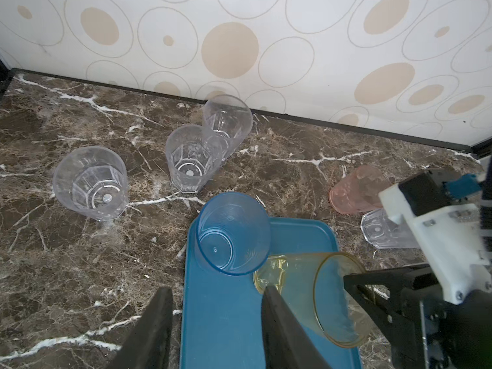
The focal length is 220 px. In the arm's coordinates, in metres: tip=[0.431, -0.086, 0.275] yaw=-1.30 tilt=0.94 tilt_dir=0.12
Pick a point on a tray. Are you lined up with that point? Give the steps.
Tray: pixel (222, 326)
Spot straight below the gripper: (178, 296)
Gap right in the picture ≈ 0.065 m
Gap up in the picture ≈ -0.037 m
Picture right, in the arm's axes = (cos(yaw), sin(yaw)) = (cos(-1.30), sin(-1.30)) = (0.267, -0.964)
Picture up, in the arm's axes = (-sin(yaw), cos(yaw)) = (0.964, 0.267)
Move = gap right * picture right + gap up * picture up = 0.065 * (0.267, -0.964) + (-0.037) * (0.964, 0.267) = (-0.018, -0.073) m
Goal = tip + move = (0.431, -0.086) + (-0.018, -0.073) = (0.413, -0.159) m
Length of the move = sqrt((-0.018)^2 + (-0.073)^2) = 0.075 m
Lined up (within 0.02 m)? 0.075 >= 0.02, so no
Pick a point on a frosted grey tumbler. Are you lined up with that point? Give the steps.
Frosted grey tumbler: pixel (228, 118)
Spot straight below the gripper: (178, 296)
Gap right in the picture ≈ 0.069 m
Gap up in the picture ≈ 0.276 m
Picture right, in the arm's axes = (cos(yaw), sin(yaw)) = (cos(-1.30), sin(-1.30)) = (0.267, -0.964)
Picture up, in the arm's axes = (-sin(yaw), cos(yaw)) = (0.964, 0.267)
Move = gap right * picture right + gap up * picture up = 0.069 * (0.267, -0.964) + 0.276 * (0.964, 0.267) = (0.284, 0.007) m
Goal = tip + move = (0.431, -0.086) + (0.284, 0.007) = (0.715, -0.079) m
Length of the move = sqrt(0.284^2 + 0.007^2) = 0.284 m
Lined up (within 0.02 m)? 0.284 >= 0.02, so no
